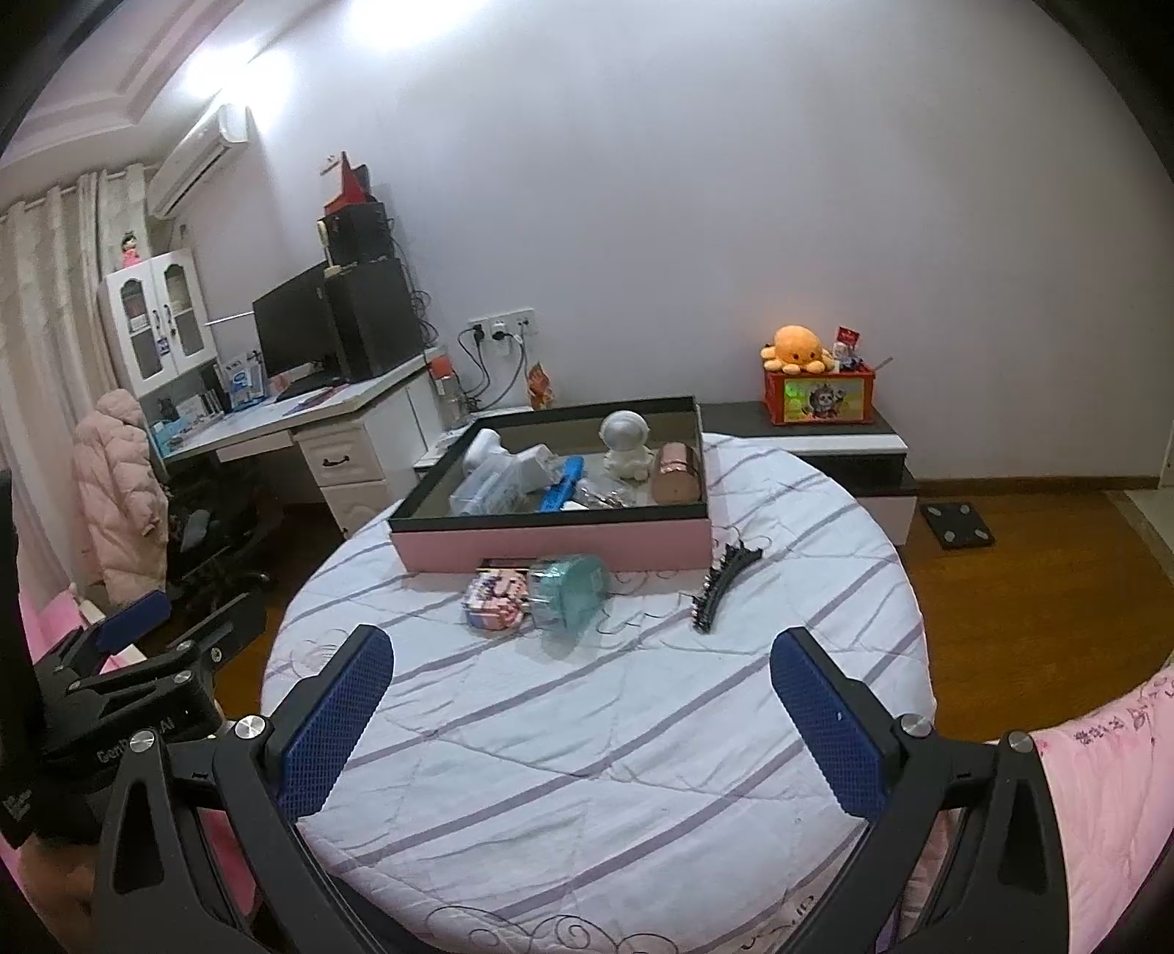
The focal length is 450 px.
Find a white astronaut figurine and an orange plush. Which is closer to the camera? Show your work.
White astronaut figurine: pixel (625, 432), depth ≈ 45.5 cm
Orange plush: pixel (797, 352), depth ≈ 110.9 cm
Comparison: 45.5 < 110.9
Answer: white astronaut figurine
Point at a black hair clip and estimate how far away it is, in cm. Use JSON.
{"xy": [739, 558], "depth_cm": 33.6}
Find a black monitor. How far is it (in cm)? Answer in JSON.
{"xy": [295, 326], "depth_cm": 142.5}
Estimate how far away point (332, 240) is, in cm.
110.1
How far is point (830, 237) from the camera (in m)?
1.062
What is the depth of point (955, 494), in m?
1.347
